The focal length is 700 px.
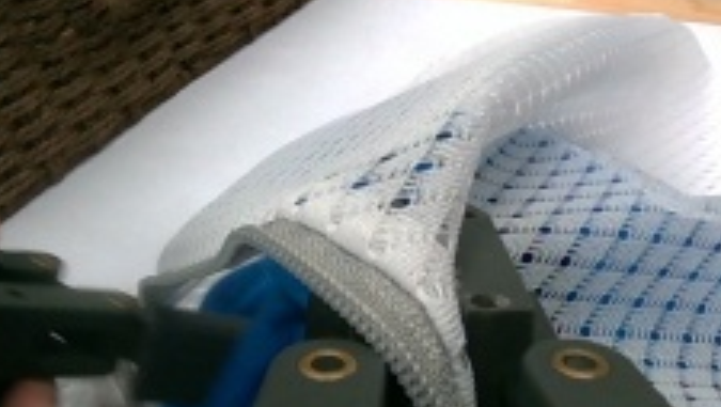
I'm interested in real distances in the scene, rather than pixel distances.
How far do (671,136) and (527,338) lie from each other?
226mm

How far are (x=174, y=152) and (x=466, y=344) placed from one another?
0.283 meters

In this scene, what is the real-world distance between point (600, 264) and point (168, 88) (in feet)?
0.847

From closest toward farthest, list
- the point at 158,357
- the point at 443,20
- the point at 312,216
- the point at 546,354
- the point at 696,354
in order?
the point at 546,354 → the point at 312,216 → the point at 158,357 → the point at 696,354 → the point at 443,20

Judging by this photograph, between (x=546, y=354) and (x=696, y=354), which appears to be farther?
(x=696, y=354)

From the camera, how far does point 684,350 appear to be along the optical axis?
0.193m

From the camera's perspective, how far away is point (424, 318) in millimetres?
81

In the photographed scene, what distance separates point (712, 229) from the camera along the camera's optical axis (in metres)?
0.220

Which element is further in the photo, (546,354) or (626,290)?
(626,290)

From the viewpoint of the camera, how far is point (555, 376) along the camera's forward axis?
0.069 metres

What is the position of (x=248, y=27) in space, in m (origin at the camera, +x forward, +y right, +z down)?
(0.422, -0.066, -0.105)

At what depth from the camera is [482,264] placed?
0.310ft

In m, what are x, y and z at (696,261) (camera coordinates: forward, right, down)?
(0.213, 0.104, 0.018)

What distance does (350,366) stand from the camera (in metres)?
0.073

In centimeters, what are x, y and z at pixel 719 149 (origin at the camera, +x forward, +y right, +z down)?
(28.0, 14.6, -2.2)

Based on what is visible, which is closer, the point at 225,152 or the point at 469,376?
the point at 469,376

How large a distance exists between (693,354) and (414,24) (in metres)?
0.278

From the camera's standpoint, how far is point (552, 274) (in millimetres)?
207

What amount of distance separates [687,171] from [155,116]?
0.258 metres

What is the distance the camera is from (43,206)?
0.319 metres

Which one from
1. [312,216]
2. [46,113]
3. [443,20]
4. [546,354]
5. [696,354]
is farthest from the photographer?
[443,20]

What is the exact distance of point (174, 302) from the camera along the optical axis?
0.168 m

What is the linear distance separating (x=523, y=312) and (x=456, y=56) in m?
0.312
